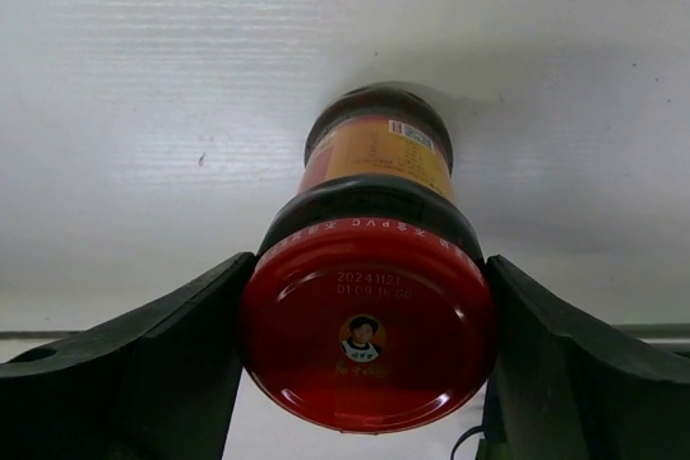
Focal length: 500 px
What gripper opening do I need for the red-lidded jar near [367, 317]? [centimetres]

Around 6.2 centimetres, I'd say.

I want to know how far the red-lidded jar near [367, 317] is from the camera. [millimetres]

120 millimetres, roughly.

